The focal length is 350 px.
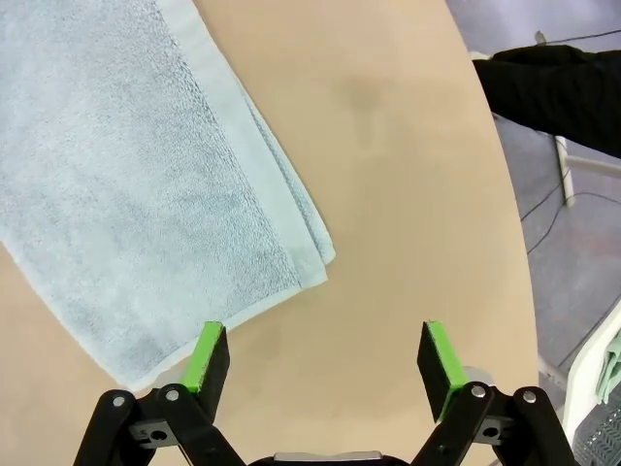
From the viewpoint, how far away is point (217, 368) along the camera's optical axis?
0.117m

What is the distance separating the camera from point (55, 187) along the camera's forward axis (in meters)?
0.168

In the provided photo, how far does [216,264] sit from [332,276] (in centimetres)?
7.6

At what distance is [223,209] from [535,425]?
0.604 ft

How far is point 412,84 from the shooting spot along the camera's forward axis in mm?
211

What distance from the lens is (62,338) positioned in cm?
19.3

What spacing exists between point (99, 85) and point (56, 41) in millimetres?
45

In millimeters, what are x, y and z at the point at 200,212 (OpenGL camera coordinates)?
(-65, 15, -198)

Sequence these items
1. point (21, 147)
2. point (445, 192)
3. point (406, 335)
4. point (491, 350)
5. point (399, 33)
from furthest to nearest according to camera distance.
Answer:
point (491, 350) → point (406, 335) → point (445, 192) → point (399, 33) → point (21, 147)

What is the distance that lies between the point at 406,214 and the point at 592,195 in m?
2.038

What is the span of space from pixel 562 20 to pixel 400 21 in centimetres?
179.7

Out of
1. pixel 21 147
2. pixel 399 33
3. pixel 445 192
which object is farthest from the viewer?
pixel 445 192

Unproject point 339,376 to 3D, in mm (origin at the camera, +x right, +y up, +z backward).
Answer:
(21, -108, -261)

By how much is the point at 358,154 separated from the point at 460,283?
14.0 cm

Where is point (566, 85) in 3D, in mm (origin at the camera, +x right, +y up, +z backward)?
(516, 309, -533)

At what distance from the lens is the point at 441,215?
24.4 centimetres

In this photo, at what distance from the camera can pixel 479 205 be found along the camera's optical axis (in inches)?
9.96

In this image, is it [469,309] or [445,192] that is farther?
[469,309]

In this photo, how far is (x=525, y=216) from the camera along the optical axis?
1412mm

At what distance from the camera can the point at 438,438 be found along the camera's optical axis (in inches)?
2.86

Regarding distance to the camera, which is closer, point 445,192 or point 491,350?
point 445,192

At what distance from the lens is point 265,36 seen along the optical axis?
17.9cm

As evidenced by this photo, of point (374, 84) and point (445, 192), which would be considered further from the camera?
point (445, 192)
